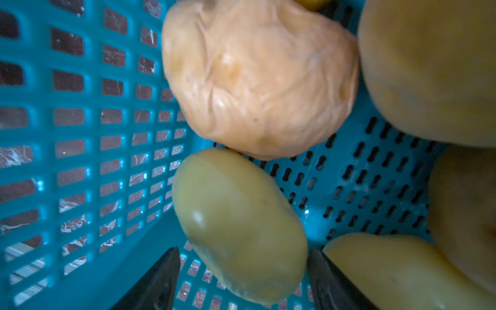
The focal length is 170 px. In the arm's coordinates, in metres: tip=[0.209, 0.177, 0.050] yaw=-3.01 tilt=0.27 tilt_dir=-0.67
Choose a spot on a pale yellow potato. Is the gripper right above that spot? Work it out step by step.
Pale yellow potato: at (240, 222)
Going straight down, the gripper lands at: (243, 255)
Offset right in the picture ≈ 0.000 m
Offset up in the picture ≈ 0.026 m
Picture right, in the arm's axes = (cos(yaw), sin(yaw)) = (cos(-3.01), sin(-3.01)) = (-0.991, -0.131)
Picture up, in the arm's axes = (-sin(yaw), cos(yaw)) = (0.131, -0.991)
Move = offset right * picture right + offset up * picture up = 0.000 * (-0.991, -0.131) + 0.026 * (0.131, -0.991) = (0.003, -0.026) m
Goal = tip + move = (0.209, 0.177) + (0.003, -0.026) = (0.212, 0.151) m
Distance to move = sqrt(0.003^2 + (-0.026)^2) = 0.026 m
Lined up (within 0.02 m)? 0.026 >= 0.02, so no
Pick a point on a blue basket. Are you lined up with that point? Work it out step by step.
Blue basket: at (97, 137)
Going straight down, the gripper lands at: (243, 255)
Offset right in the picture ≈ -0.053 m
Offset up in the picture ≈ 0.064 m
Picture right, in the arm's axes = (cos(yaw), sin(yaw)) = (cos(-3.01), sin(-3.01)) = (-0.991, -0.131)
Picture up, in the arm's axes = (-sin(yaw), cos(yaw)) = (0.131, -0.991)
Move = offset right * picture right + offset up * picture up = -0.053 * (-0.991, -0.131) + 0.064 * (0.131, -0.991) = (0.061, -0.056) m
Goal = tip + move = (0.209, 0.177) + (0.061, -0.056) = (0.270, 0.121) m
Distance to move = sqrt(0.061^2 + (-0.056)^2) = 0.083 m
Lined up (within 0.02 m)? 0.083 >= 0.02, so no
